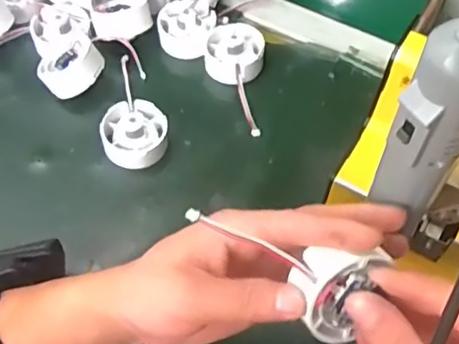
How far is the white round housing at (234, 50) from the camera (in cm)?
51.9
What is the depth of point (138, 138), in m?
0.46
